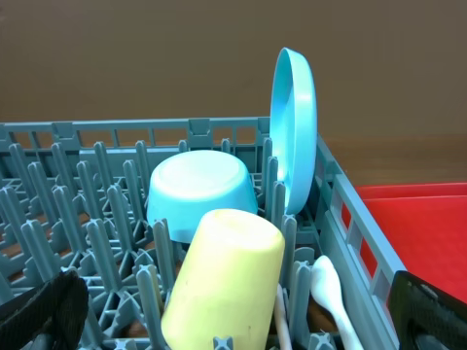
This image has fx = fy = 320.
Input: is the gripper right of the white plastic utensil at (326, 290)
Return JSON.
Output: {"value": false}
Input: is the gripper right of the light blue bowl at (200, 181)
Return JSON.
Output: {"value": true}
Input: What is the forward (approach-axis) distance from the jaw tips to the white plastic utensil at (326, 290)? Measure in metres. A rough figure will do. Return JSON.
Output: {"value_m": 0.12}
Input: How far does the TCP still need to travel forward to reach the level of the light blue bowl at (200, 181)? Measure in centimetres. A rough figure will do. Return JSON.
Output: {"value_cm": 20}
